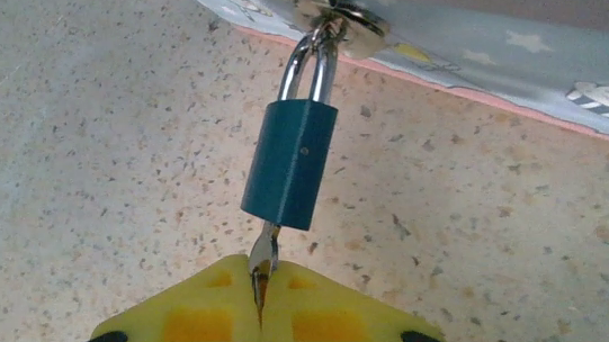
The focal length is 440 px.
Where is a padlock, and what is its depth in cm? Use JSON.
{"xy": [297, 127], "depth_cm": 8.3}
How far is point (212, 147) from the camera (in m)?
0.16
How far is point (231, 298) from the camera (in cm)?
7.4
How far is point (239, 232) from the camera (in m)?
0.14
